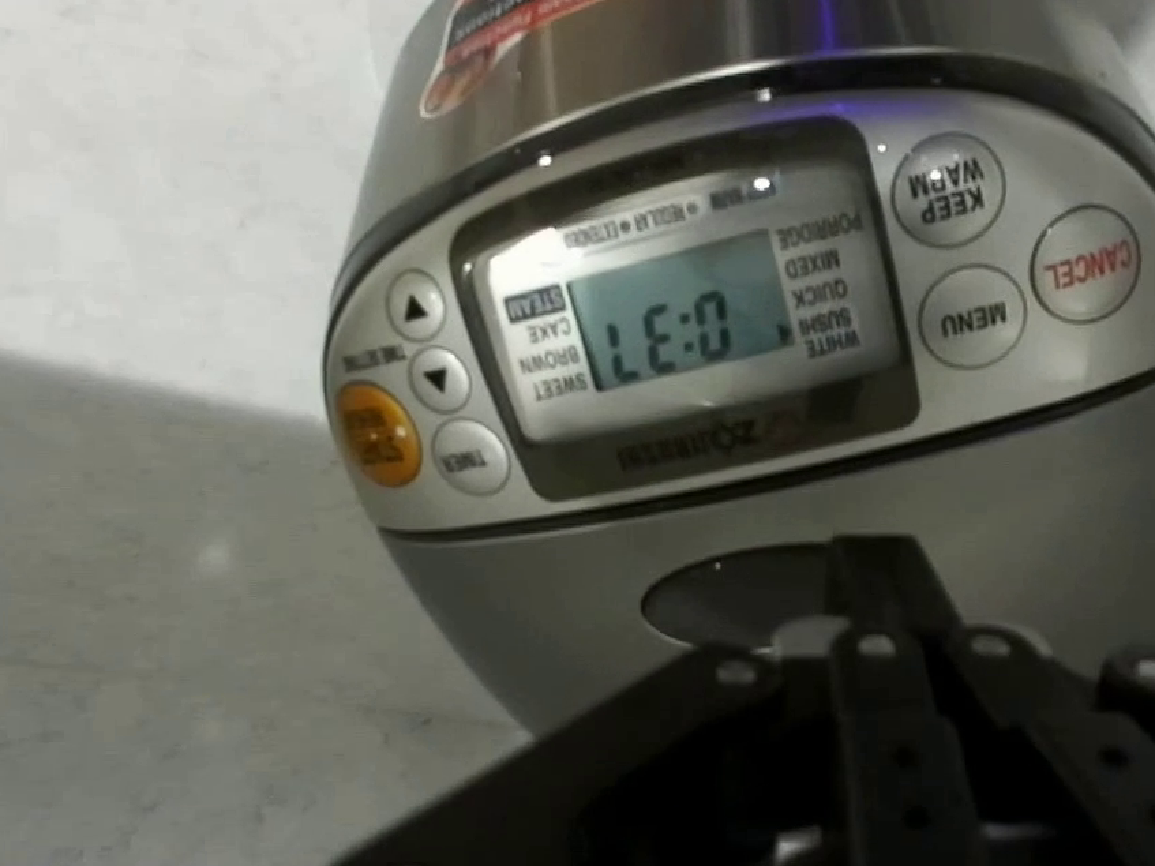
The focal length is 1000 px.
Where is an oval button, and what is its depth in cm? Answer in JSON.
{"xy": [382, 438], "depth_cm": 22.6}
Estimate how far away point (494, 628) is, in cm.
25.5
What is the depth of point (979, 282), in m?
0.187
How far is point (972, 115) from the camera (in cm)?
17.7
